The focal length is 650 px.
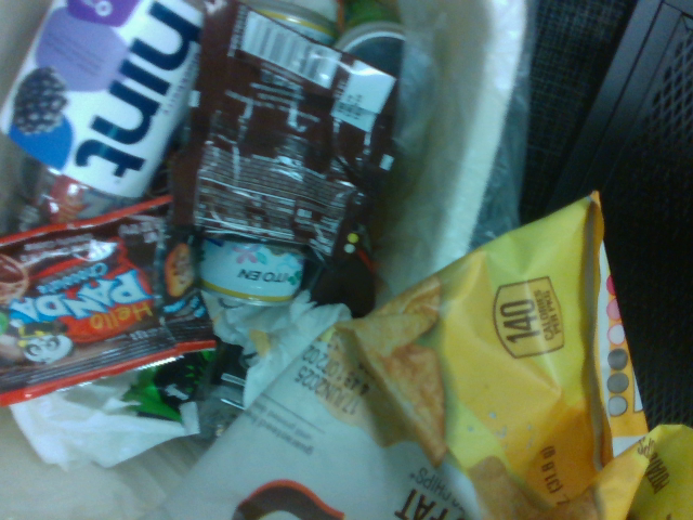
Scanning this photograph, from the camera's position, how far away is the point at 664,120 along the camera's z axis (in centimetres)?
51.1

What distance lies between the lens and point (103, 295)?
323mm

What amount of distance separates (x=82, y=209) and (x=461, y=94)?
182 millimetres

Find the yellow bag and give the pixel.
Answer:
(509, 369)

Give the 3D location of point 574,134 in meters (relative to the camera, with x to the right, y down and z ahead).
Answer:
(0.173, -0.091, 0.505)

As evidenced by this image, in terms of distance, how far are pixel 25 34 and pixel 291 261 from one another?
0.546ft

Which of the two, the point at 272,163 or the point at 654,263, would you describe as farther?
the point at 654,263

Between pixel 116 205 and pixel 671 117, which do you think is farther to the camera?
pixel 671 117

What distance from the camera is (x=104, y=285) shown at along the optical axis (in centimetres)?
32.0

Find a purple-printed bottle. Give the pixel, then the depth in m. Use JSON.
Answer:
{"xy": [103, 98], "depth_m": 0.291}

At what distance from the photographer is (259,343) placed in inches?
13.69

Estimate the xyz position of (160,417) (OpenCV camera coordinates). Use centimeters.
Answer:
(-10.7, 9.4, 37.9)

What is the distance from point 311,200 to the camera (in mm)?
322

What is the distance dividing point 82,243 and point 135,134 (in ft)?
0.19

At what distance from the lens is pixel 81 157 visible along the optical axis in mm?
298

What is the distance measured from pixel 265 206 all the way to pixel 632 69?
1.072 feet

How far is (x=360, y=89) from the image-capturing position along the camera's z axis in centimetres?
30.3

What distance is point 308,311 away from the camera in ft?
1.18
